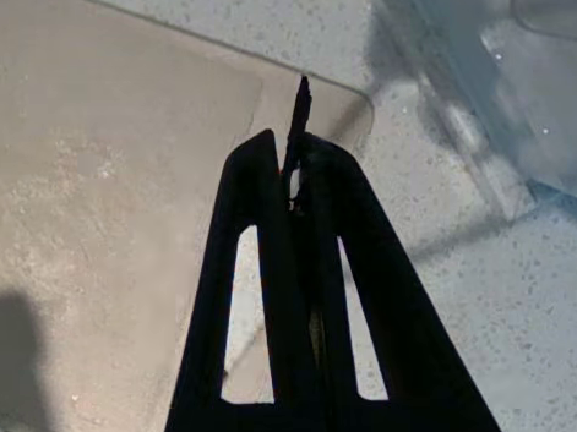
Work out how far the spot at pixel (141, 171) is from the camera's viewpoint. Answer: 17.5 inches
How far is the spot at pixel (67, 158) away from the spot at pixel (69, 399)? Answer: 5.7 inches
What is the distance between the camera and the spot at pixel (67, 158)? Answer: 17.5 inches
